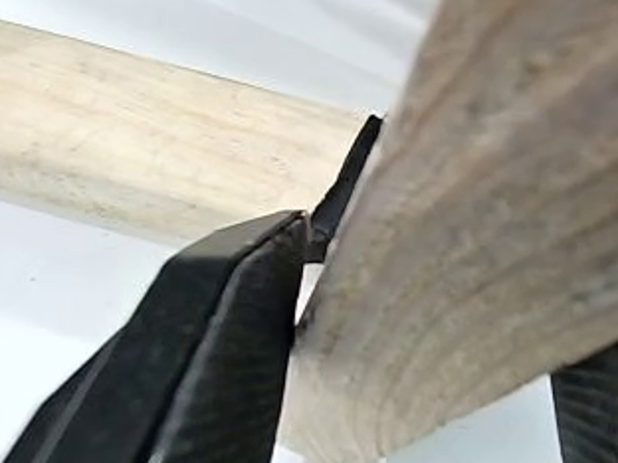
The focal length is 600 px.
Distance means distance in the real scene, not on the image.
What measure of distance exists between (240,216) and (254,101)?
0.096 feet

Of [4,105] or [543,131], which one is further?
[4,105]

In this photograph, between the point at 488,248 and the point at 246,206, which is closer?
the point at 488,248

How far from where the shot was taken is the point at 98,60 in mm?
140

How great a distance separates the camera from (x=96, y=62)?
0.14 m

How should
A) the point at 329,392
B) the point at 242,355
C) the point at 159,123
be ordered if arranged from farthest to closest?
the point at 159,123 → the point at 329,392 → the point at 242,355

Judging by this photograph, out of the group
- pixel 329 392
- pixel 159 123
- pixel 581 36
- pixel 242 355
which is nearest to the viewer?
pixel 581 36

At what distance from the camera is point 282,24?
0.21 m

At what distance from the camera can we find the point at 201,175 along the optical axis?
0.410ft

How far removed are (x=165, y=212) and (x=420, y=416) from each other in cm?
7.1

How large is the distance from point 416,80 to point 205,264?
0.109 ft

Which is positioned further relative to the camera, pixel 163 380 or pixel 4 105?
pixel 4 105

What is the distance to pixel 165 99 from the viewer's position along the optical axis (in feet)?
0.44

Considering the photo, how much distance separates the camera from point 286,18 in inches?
8.32

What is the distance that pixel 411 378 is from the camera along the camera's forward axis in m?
0.08

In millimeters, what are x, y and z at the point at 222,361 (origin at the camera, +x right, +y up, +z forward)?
(-8, -13, 66)

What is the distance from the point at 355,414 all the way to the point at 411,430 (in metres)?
0.01

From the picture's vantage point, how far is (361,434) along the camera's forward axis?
0.10 m

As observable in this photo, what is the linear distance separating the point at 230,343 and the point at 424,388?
0.089ft

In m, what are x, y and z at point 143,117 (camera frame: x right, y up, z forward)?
(-0.033, 0.024, 0.133)

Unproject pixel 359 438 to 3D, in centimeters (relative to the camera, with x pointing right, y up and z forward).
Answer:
(0.9, -3.6, 10.7)

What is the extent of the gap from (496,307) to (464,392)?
0.058 feet

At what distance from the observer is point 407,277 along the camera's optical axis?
6.7 centimetres
